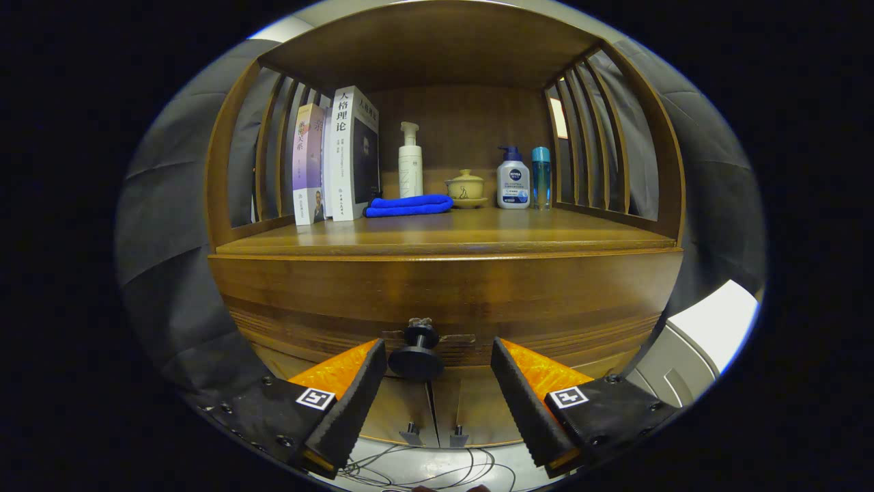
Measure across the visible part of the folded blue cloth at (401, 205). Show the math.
Real size ≈ 13.6 cm
Edge pixels: (366, 208), (453, 203)
Apparent size = √((453 - 366)² + (208 - 203)²) = 87 px
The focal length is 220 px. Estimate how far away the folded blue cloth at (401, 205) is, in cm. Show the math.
Depth = focal length × real size / apparent size = 220 × 13.6 / 87 = 34.4 cm
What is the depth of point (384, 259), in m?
0.156
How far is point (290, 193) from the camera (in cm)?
32.4
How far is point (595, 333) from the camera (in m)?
0.171
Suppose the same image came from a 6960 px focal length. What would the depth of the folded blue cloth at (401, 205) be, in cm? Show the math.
Depth = focal length × real size / apparent size = 6960 × 13.6 / 87 = 1088.0 cm
